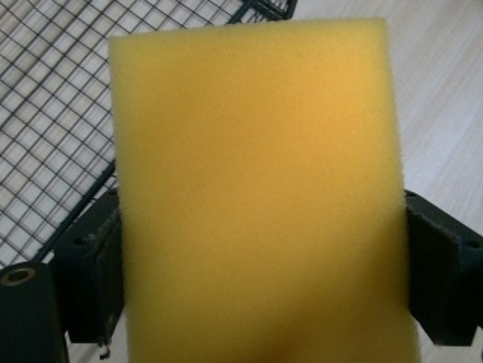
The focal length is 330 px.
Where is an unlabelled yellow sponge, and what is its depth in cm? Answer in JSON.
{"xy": [258, 198], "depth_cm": 7.4}
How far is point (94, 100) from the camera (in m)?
0.218
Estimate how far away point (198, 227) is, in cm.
7.4
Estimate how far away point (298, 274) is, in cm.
7.5
